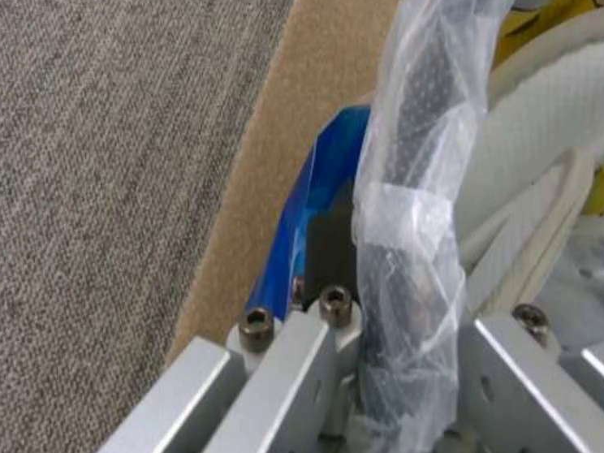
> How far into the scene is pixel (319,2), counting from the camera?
Somewhere near 461 millimeters.
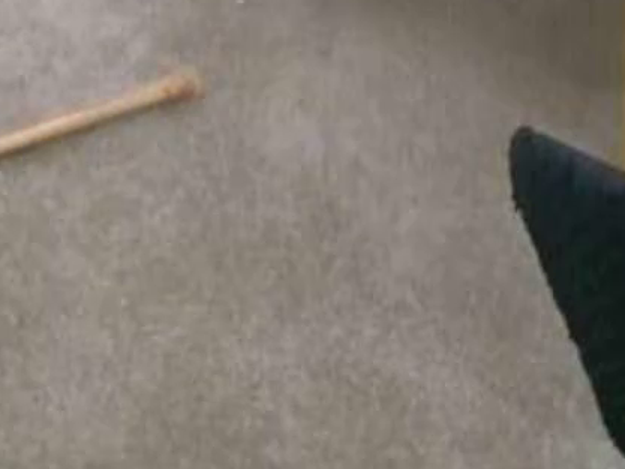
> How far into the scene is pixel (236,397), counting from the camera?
Somewhere near 533 millimeters.
